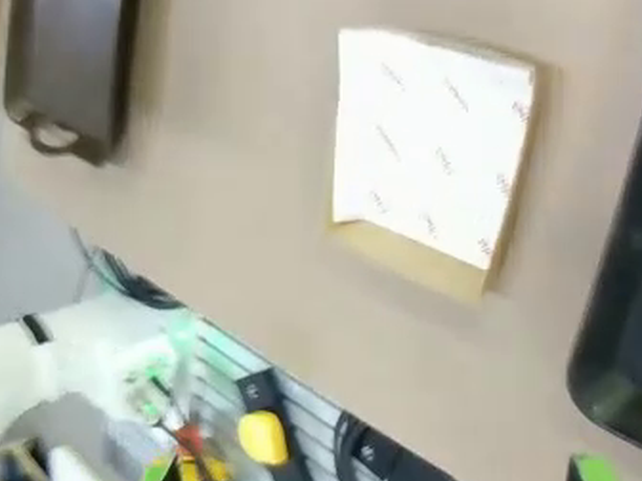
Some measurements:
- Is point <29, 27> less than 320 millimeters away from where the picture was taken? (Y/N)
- N
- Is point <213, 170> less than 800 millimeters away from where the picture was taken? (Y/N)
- Y
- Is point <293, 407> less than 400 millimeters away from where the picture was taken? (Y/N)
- N
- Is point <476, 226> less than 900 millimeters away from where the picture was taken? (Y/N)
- Y
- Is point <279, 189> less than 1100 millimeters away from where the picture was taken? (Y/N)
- Y
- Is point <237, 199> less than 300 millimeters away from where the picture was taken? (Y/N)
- N
